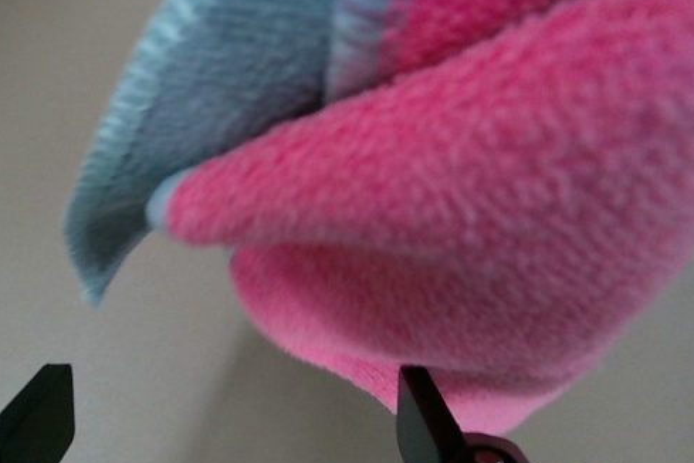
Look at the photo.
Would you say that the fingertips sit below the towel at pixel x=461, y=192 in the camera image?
yep
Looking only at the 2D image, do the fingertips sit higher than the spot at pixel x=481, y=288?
nope
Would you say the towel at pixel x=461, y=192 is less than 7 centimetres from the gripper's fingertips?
nope
